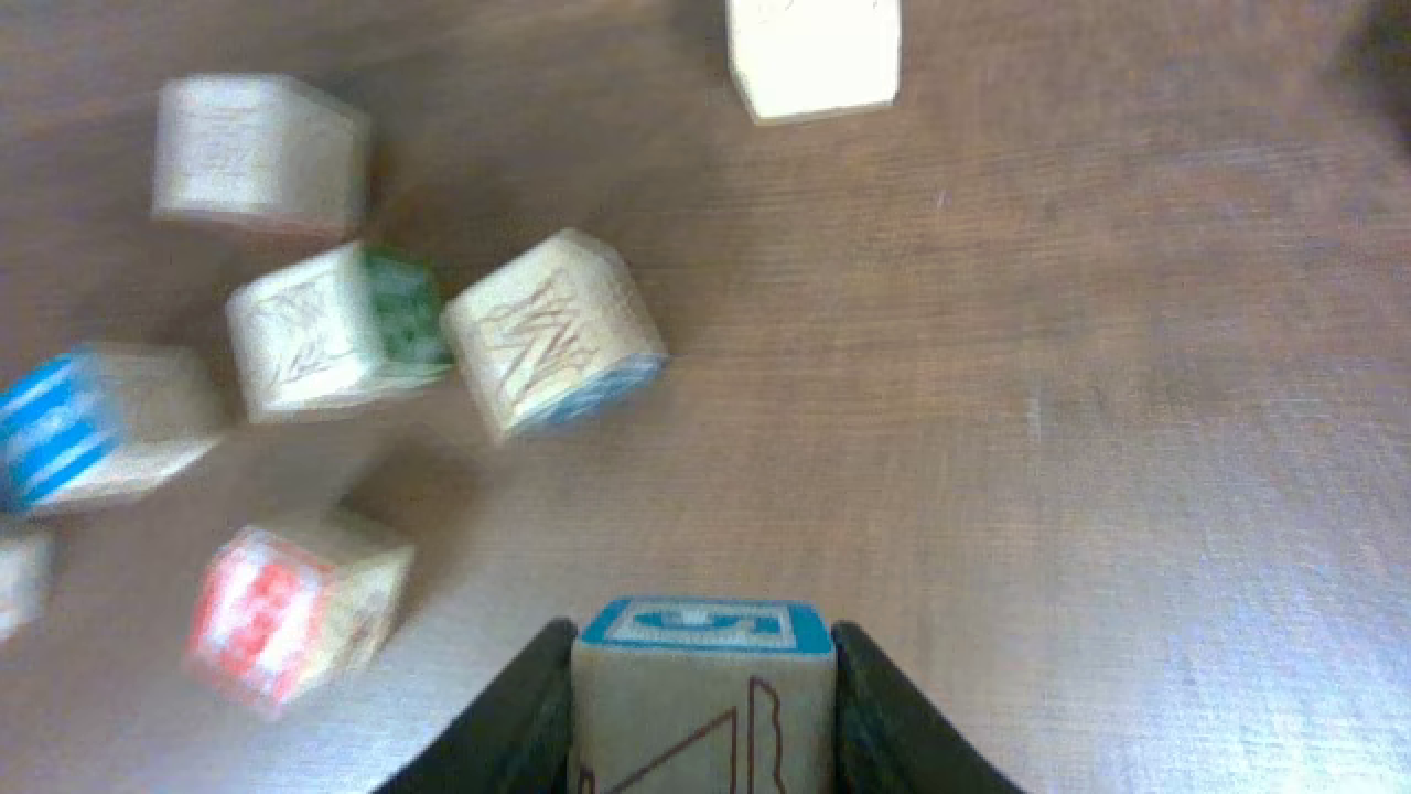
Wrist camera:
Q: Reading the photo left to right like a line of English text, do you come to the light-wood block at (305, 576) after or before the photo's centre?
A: before
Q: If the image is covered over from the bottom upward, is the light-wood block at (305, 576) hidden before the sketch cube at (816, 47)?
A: yes
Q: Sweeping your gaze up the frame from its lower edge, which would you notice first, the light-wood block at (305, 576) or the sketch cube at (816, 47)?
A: the light-wood block
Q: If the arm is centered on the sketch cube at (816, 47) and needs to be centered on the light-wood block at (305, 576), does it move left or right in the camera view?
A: left
